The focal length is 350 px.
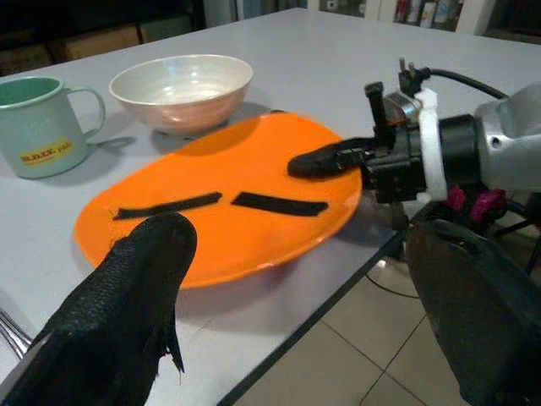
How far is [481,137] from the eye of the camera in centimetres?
20.6

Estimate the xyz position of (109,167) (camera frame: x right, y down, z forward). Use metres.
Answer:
(-0.171, -0.039, 0.361)

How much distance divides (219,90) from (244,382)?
341 millimetres

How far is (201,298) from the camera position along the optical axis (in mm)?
232

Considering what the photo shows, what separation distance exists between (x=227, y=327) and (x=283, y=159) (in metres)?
0.164

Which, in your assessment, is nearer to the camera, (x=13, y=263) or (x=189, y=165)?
(x=13, y=263)

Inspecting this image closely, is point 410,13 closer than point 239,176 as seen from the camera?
No

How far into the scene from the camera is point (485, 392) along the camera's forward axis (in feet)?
0.215

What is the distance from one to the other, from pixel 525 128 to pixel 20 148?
1.301 ft

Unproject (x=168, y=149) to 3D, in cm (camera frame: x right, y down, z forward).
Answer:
(-11.5, -6.1, 38.3)

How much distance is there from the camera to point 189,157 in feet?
1.108

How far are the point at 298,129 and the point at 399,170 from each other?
134 millimetres

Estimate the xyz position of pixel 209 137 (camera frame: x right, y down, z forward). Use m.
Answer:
(-0.064, -0.068, 0.352)

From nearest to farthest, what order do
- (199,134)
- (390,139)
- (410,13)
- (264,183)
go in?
(390,139), (264,183), (199,134), (410,13)

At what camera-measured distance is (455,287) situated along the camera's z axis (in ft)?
0.251

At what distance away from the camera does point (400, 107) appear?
245 mm

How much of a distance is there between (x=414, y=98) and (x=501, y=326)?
0.220 meters

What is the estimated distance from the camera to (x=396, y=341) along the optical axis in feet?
3.066

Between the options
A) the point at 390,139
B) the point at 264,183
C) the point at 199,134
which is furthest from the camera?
the point at 199,134

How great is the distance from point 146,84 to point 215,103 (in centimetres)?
12.9

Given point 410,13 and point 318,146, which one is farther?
point 410,13

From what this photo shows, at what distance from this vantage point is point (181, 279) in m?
0.092

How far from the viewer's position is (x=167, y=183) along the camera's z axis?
1.037 feet
